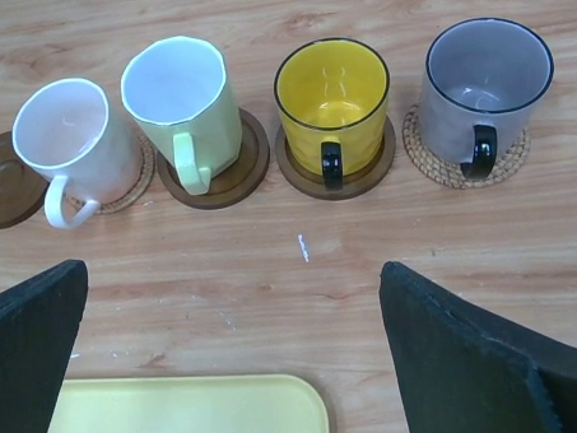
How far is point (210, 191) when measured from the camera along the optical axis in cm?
45.3

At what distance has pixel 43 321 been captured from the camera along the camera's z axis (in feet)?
0.38

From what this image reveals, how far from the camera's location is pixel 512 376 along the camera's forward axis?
7.8cm

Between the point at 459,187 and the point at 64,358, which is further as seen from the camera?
the point at 459,187

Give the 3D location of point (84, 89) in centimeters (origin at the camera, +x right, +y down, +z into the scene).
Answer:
(-17.7, -11.0, 41.6)

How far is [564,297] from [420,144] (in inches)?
6.62

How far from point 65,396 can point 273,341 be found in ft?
0.59

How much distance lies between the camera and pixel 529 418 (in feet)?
0.24

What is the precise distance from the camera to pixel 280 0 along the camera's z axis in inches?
21.69

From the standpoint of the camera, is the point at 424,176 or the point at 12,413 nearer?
the point at 12,413

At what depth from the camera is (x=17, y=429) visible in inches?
4.05

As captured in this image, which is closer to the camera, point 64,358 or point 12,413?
point 12,413

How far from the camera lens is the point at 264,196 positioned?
457 millimetres

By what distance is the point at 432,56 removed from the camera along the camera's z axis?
0.39 meters

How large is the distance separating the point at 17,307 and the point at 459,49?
39.6 cm

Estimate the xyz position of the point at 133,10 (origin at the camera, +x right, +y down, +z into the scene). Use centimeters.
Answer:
(-18.5, -24.5, 57.3)

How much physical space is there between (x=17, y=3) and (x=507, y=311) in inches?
25.91
